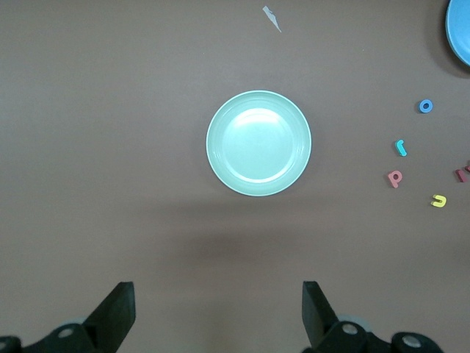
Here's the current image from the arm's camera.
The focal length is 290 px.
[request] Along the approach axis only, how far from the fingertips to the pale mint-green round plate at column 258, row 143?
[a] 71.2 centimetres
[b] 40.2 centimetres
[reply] b
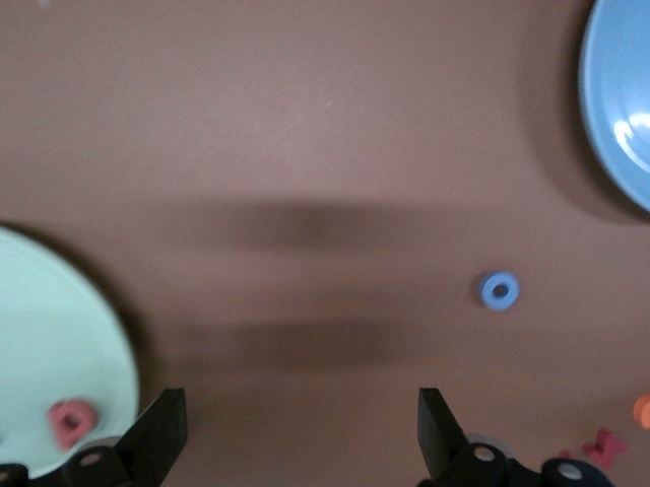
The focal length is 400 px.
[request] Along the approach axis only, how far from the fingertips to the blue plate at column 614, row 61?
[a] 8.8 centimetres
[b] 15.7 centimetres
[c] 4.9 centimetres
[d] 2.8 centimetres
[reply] a
